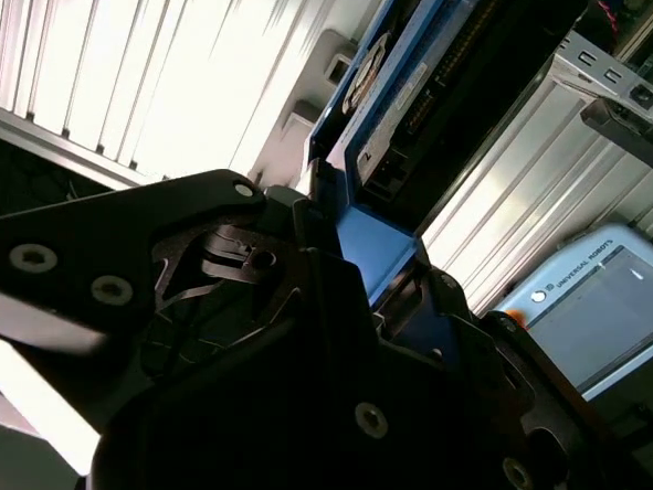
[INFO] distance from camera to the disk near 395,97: 14.3 cm.
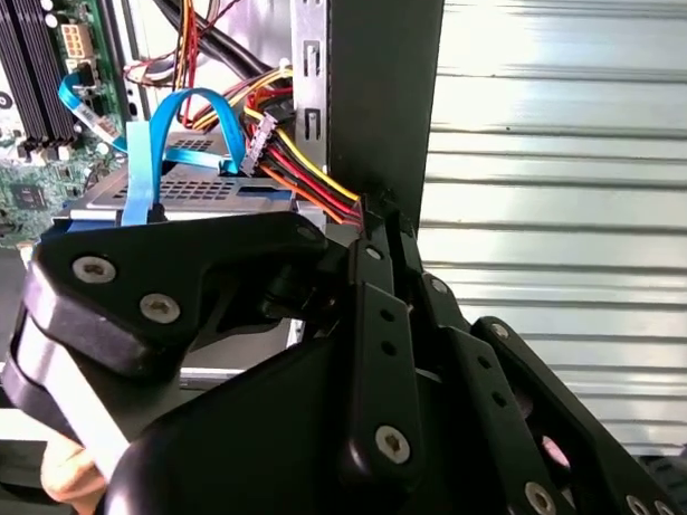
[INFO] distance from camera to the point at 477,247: 38.4 cm.
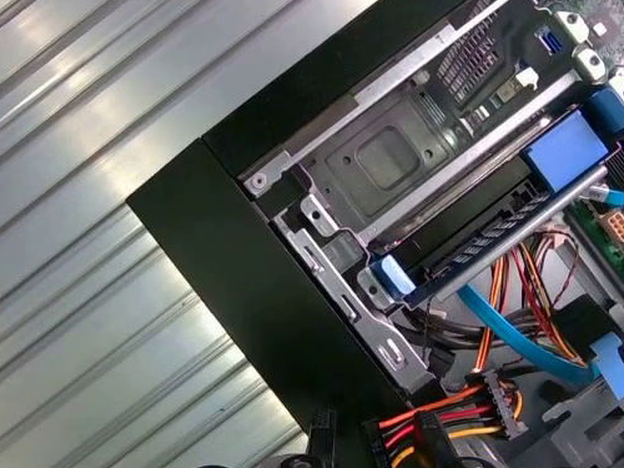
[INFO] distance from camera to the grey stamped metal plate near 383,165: 34.4 cm.
